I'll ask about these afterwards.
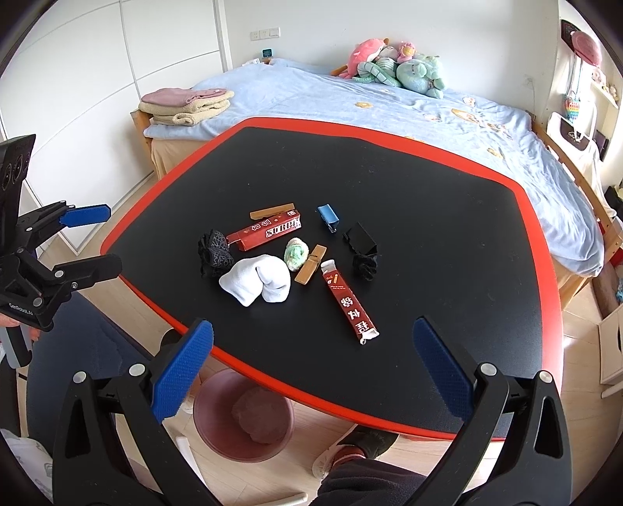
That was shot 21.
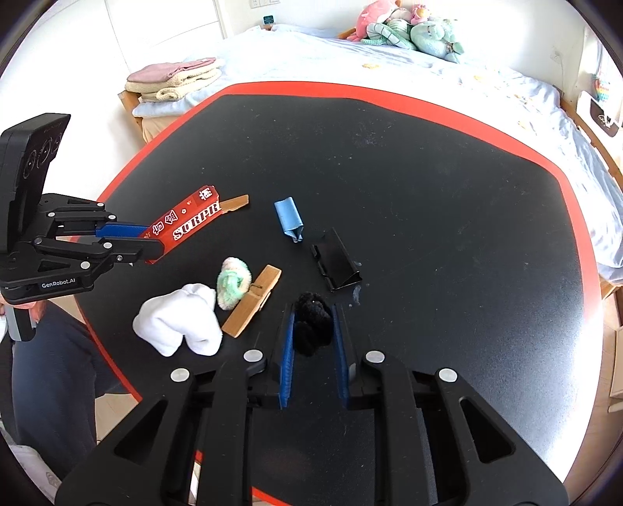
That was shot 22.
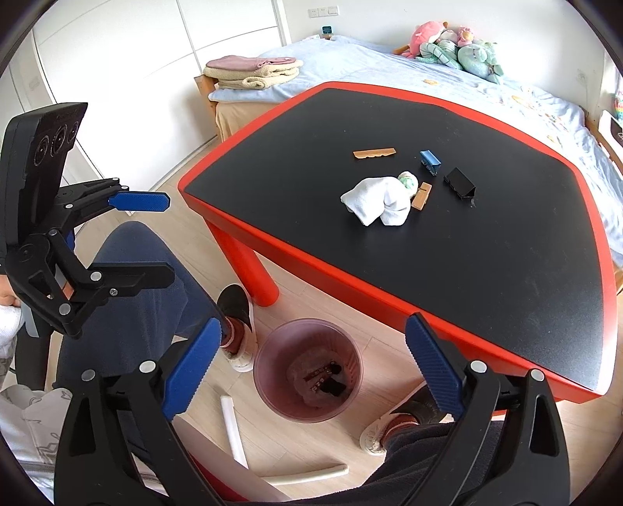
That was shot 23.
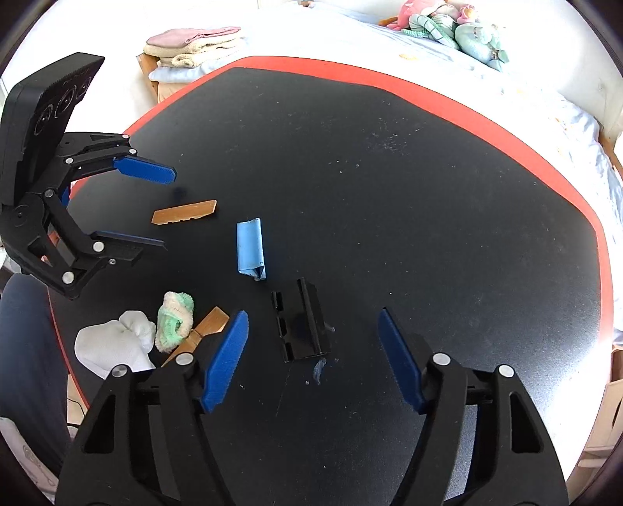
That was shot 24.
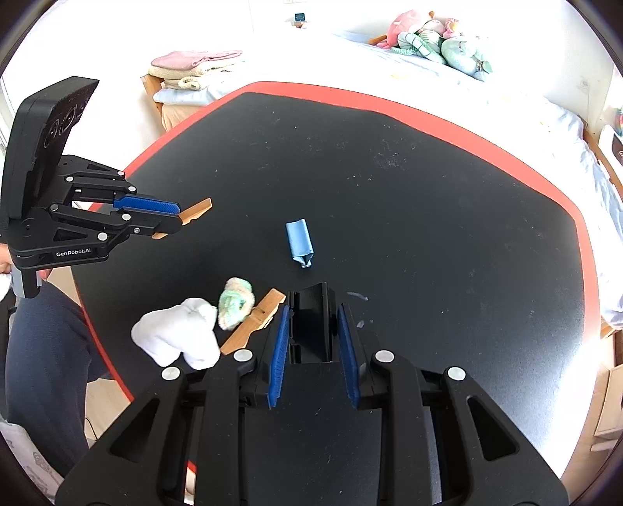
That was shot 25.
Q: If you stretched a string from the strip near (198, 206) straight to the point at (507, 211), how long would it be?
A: 12 inches
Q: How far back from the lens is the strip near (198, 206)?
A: 7 inches
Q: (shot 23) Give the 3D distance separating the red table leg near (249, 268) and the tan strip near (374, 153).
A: 16 inches
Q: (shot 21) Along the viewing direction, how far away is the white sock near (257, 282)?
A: 8 inches
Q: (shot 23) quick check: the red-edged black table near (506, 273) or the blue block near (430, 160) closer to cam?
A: the red-edged black table
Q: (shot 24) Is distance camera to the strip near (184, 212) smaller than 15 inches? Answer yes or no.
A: yes
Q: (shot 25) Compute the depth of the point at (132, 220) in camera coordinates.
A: 5 inches
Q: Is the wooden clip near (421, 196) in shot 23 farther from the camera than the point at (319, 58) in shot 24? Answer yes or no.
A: no
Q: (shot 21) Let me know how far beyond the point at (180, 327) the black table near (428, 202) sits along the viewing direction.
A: 4 inches
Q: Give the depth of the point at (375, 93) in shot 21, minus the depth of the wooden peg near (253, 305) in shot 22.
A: 30 inches
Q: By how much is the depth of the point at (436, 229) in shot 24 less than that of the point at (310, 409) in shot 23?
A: 13 inches
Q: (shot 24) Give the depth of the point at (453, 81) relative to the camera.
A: 16 inches
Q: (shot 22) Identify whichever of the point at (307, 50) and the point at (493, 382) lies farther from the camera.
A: the point at (307, 50)
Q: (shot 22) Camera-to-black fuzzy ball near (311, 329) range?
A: 4 inches
